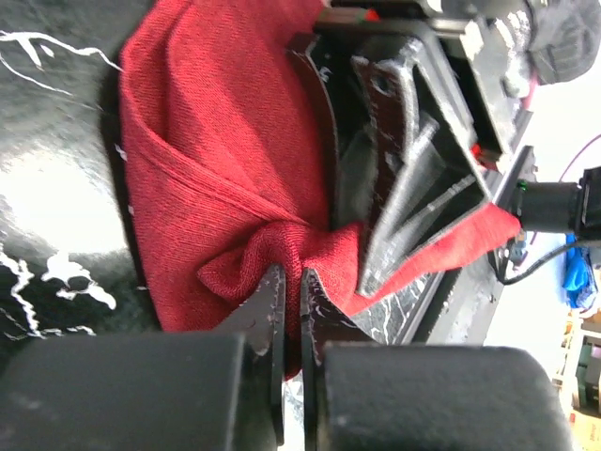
Input: Between point <31, 183> and point <295, 215>, which is nearer the lens?
Output: Point <31, 183>
Input: How big is the depth gap between point <539, 143> and point <279, 75>?
Output: 37.8 cm
Input: Point <563, 58> or point <71, 272>: which one is nearer the camera?
Output: Point <71, 272>
